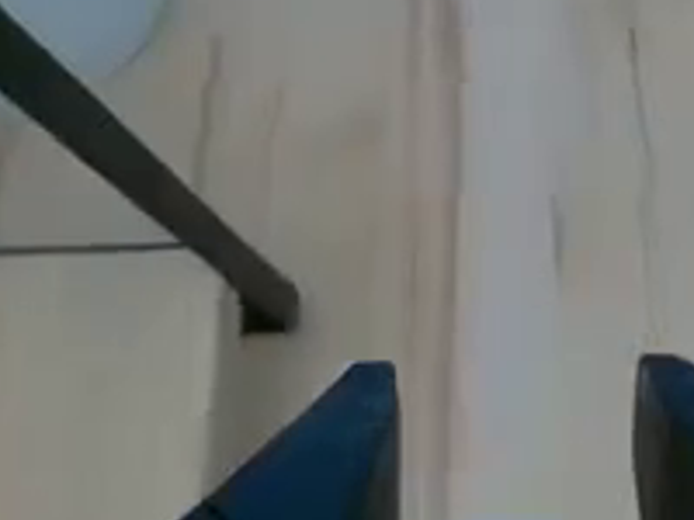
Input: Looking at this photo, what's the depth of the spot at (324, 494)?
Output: ~77 mm
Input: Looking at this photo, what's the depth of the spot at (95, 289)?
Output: ~252 mm
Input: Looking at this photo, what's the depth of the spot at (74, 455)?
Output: ~240 mm
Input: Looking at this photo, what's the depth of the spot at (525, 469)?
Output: ~257 mm
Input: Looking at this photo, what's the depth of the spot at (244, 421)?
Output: ~280 mm
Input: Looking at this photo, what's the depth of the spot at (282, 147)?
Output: ~301 mm
